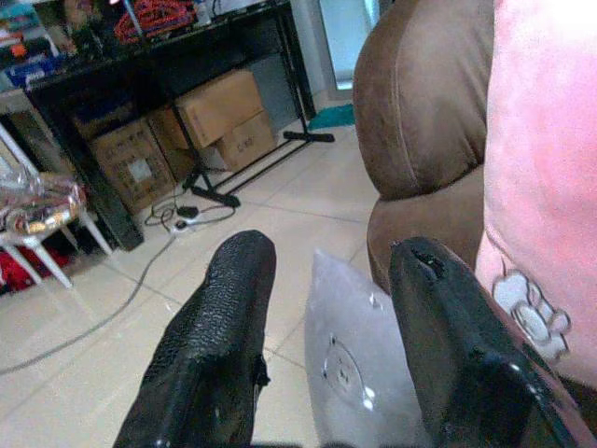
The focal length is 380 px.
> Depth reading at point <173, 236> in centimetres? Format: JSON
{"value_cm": 161.2}
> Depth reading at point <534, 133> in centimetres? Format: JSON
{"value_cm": 31.1}
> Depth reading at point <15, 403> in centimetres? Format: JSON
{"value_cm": 106.2}
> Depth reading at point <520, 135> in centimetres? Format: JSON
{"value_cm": 32.4}
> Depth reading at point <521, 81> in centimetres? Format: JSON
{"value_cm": 32.0}
